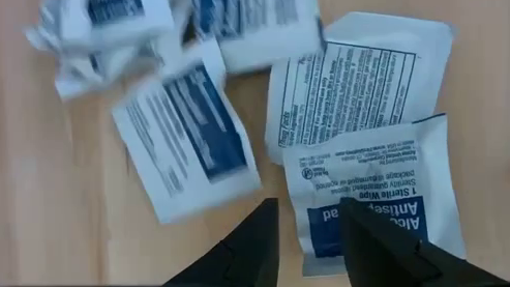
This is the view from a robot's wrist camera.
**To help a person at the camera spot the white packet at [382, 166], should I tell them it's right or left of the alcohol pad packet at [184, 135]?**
right

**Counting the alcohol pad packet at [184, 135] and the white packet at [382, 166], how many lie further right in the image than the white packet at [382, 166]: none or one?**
none

